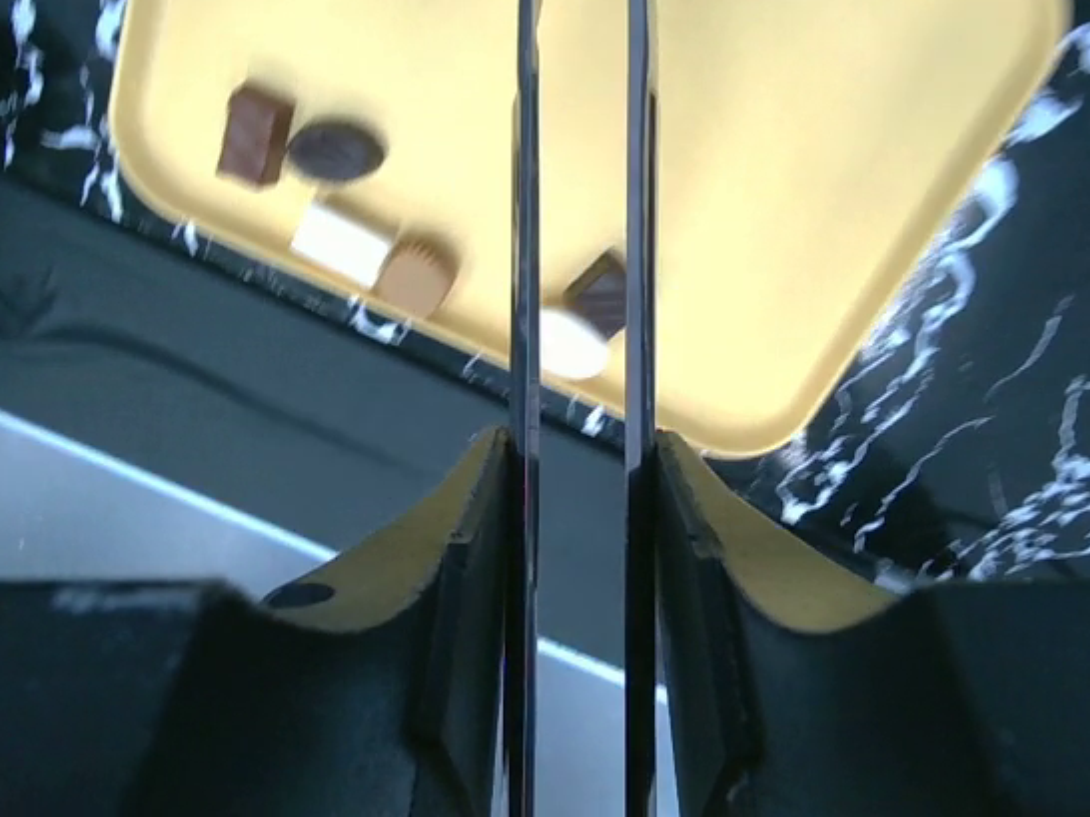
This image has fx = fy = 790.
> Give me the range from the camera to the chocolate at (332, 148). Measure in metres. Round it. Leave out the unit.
0.30
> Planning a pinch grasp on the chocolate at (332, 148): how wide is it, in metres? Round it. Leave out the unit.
0.02
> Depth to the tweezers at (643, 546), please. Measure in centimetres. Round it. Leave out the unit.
12
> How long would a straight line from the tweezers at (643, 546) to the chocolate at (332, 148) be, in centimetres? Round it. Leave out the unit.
23
